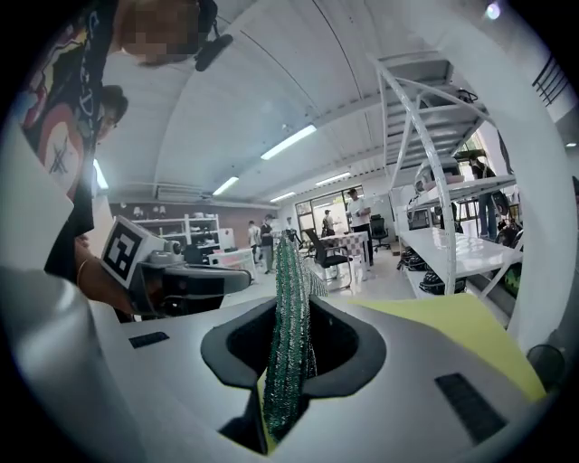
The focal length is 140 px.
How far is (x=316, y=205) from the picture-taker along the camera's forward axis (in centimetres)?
450.4

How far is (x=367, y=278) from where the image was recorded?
2.104 meters

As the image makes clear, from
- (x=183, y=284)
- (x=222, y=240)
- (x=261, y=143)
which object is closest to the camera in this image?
(x=183, y=284)

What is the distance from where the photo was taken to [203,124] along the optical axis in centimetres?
167.9

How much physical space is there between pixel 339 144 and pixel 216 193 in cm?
366.7

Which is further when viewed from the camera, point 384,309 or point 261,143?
point 261,143

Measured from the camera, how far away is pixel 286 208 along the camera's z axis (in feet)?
15.190

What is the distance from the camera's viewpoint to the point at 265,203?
482.7 cm

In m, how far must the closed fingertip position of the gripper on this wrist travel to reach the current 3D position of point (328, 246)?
2.366

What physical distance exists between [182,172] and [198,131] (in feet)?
4.863

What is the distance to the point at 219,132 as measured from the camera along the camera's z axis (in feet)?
6.498

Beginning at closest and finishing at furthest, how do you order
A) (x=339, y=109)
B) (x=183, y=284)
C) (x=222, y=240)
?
(x=183, y=284) → (x=339, y=109) → (x=222, y=240)

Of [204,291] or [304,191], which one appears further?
[304,191]

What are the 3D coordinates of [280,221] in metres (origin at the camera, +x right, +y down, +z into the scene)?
(-0.509, -0.303, 4.602)

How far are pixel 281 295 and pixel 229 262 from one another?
2.816 m

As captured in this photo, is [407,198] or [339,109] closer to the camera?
[339,109]

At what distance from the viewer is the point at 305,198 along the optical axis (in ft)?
14.989

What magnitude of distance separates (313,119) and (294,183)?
7.936 feet

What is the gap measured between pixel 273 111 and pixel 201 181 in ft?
9.513

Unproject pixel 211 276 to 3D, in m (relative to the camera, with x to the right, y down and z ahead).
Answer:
(-0.095, 0.052, 0.134)

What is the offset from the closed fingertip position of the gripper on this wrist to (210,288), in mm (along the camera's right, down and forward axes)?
(-89, 12, 24)

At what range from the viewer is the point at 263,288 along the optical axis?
258.7cm

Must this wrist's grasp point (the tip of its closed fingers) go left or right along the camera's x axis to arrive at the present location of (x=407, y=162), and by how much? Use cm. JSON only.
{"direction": "right", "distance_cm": 113.7}

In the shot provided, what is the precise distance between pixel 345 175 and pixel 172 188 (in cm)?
529.4

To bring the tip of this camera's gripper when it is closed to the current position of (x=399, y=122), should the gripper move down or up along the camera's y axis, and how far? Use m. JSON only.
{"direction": "up", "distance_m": 1.187}

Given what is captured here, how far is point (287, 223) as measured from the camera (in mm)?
4536

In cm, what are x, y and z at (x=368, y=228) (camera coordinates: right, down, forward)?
(158.5, -3.6, 276.6)
